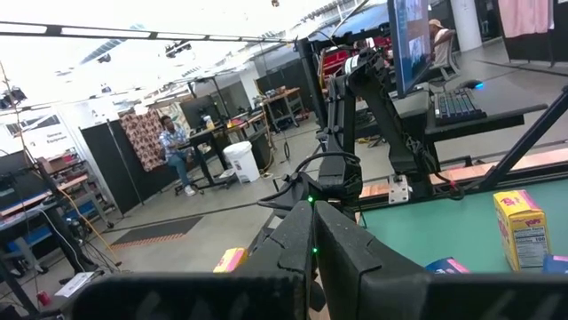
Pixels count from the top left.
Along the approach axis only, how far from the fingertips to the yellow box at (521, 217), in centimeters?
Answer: around 25.0 centimeters
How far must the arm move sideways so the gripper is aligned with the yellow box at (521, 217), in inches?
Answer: right: 12.4 inches
